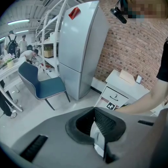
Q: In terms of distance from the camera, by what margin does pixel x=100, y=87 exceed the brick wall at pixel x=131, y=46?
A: 0.751 meters
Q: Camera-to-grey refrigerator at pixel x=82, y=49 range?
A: 0.438 meters
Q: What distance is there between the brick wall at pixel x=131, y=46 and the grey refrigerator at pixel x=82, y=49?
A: 0.821 meters
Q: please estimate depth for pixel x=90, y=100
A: 1.088 meters
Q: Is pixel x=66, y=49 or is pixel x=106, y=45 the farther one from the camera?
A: Pixel x=106, y=45
